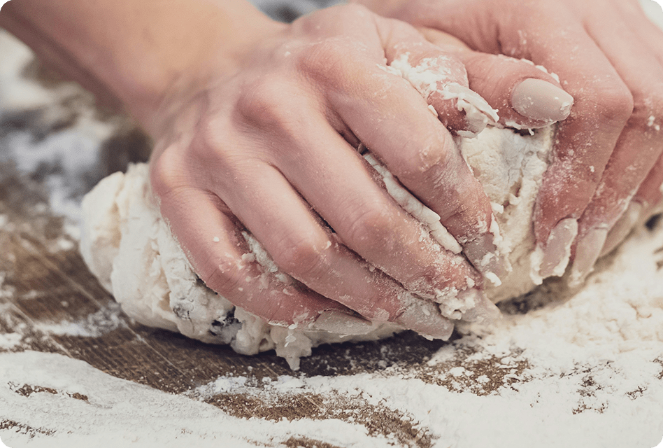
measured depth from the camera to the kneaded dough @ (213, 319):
33.0 cm.
